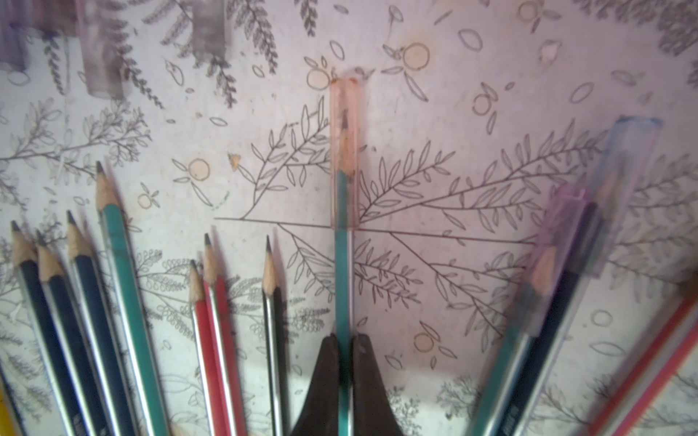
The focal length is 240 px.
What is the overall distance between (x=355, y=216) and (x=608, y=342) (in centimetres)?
10.1

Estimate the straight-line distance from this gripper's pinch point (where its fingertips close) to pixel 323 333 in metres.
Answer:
0.012

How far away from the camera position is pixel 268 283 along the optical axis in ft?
0.310

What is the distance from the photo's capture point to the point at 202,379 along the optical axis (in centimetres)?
10.2

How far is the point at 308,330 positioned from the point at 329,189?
55mm

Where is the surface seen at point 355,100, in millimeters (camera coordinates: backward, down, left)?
(-85, -37, -4)

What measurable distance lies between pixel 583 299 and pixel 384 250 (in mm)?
73

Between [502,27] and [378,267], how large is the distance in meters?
0.086

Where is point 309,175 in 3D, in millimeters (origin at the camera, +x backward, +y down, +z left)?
(-92, -14, 13)

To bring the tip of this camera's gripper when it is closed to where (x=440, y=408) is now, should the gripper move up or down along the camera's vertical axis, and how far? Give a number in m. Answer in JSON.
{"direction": "down", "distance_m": 0.022}

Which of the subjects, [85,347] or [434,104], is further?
[85,347]

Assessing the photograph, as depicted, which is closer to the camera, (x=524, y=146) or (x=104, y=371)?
(x=524, y=146)

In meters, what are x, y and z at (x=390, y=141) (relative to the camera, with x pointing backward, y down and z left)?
(-0.087, -0.024, -0.017)

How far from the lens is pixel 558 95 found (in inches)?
3.15

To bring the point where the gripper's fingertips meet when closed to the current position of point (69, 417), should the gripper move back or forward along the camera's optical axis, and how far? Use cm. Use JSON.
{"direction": "forward", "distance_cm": 1.8}

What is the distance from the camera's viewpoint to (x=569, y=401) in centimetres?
9.3

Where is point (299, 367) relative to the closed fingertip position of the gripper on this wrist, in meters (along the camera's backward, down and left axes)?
(-0.008, 0.009, 0.020)

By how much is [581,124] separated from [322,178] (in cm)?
8.8

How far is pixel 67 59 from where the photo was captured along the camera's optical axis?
0.097 metres

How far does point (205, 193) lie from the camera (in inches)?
3.83

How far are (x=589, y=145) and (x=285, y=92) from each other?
0.105 metres

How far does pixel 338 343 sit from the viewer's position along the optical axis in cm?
8.7

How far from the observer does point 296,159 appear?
9.2cm

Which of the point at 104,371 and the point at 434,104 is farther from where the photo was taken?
the point at 104,371

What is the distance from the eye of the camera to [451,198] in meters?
0.088
